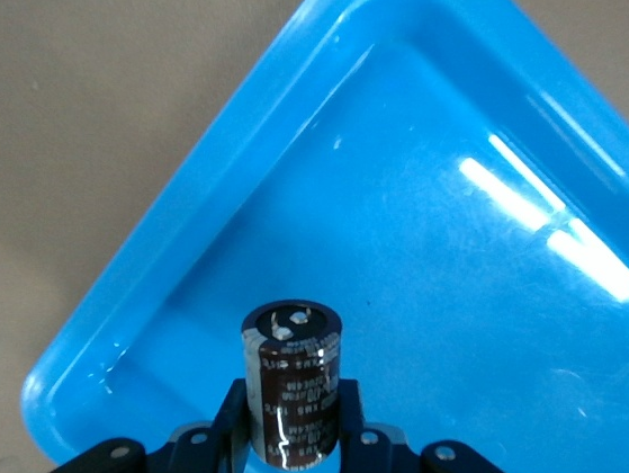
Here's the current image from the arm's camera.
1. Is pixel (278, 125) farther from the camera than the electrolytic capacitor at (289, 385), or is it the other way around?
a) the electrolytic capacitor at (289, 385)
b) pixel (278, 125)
b)
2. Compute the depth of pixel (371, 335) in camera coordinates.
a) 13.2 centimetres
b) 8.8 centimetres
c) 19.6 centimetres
c)
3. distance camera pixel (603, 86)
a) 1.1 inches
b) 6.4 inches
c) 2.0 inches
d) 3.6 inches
b)
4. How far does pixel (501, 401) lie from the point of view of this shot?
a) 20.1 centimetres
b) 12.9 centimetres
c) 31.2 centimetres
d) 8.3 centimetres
a)
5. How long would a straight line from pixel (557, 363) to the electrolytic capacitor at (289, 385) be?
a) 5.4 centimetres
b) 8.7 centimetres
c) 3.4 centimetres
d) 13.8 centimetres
d)
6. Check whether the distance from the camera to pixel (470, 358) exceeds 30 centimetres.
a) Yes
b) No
b)
